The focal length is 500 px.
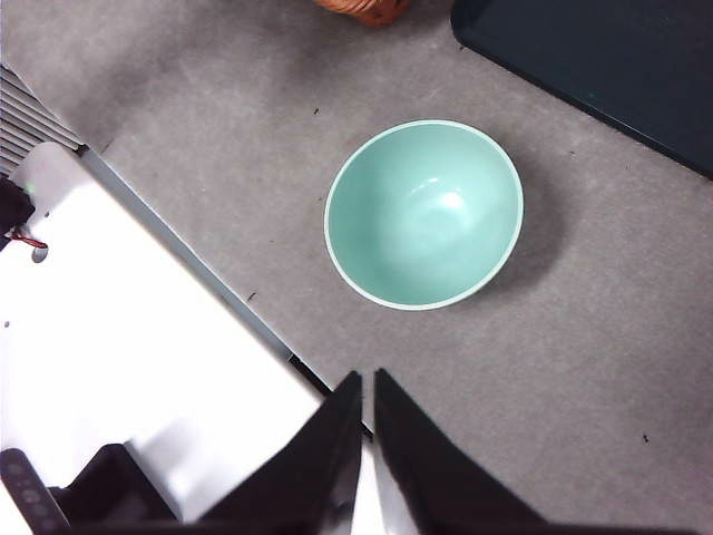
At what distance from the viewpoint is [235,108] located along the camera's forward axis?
1.431 ft

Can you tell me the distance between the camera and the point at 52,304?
0.445 m

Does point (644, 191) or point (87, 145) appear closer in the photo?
point (644, 191)

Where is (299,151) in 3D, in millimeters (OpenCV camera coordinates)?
(-53, -93, 405)

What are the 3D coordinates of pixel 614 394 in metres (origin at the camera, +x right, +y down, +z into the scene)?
(0.144, 0.074, 0.292)

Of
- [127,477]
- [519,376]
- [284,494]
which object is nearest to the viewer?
[284,494]

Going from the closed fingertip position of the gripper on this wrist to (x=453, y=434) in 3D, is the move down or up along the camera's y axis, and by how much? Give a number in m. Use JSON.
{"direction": "down", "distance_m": 0.075}

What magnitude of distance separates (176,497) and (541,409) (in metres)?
0.260

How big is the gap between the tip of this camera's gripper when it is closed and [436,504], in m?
0.055

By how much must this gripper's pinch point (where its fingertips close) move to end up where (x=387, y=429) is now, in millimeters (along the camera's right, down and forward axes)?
(3, 1, -29)

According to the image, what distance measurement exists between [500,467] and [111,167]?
41.3cm

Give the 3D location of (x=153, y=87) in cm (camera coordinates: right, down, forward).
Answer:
(-19.9, -16.8, 47.4)

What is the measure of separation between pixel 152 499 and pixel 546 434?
0.895 feet

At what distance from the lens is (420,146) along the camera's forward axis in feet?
1.080

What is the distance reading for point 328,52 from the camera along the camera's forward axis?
1.378 ft

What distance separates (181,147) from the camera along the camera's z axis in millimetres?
445

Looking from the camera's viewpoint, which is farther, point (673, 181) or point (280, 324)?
point (280, 324)

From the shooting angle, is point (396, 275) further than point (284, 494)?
Yes

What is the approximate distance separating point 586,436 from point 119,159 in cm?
44.0

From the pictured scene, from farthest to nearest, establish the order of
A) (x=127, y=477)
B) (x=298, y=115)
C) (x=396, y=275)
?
(x=298, y=115)
(x=127, y=477)
(x=396, y=275)

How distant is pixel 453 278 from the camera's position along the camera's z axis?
12.77 inches

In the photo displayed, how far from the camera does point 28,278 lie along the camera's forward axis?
463 millimetres

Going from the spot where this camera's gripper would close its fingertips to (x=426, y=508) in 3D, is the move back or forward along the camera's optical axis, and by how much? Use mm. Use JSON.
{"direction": "back", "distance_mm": 55}

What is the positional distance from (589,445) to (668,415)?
46 millimetres

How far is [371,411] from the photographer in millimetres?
333

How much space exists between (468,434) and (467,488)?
0.253 m

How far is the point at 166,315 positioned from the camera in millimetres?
404
